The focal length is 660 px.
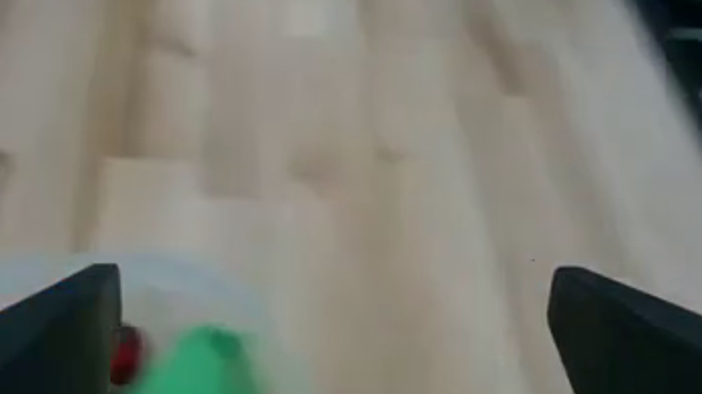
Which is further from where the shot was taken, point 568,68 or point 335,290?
point 568,68

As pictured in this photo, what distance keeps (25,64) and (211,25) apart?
0.382ft

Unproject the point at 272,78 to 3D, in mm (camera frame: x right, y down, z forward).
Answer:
(-48, -72, 396)

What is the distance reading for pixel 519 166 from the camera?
0.40 metres

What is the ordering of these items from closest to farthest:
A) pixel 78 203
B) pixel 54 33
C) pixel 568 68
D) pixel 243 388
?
pixel 243 388, pixel 78 203, pixel 54 33, pixel 568 68

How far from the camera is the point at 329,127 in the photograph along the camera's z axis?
38.4 centimetres

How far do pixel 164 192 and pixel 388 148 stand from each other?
131 millimetres

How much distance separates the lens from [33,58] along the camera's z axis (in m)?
0.36

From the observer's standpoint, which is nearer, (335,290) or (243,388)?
(243,388)

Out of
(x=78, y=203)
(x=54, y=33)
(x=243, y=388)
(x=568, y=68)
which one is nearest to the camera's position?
(x=243, y=388)

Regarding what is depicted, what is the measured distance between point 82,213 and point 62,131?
55mm

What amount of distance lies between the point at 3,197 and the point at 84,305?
0.26 meters

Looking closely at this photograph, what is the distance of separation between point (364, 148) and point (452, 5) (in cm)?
16.2

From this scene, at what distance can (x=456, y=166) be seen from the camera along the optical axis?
1.271 ft

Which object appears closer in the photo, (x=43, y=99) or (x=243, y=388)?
(x=243, y=388)

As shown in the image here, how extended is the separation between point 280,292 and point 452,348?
3.39 inches

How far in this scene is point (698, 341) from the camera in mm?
82

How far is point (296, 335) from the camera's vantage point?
0.31m

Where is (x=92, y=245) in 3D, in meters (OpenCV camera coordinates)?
(-0.124, 0.024, 0.307)

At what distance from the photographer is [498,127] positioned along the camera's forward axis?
41.4 centimetres

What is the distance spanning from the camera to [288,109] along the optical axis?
15.13 inches

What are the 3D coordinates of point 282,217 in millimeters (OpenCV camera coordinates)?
(-36, 10, 342)

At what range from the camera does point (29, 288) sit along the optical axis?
11.34 inches
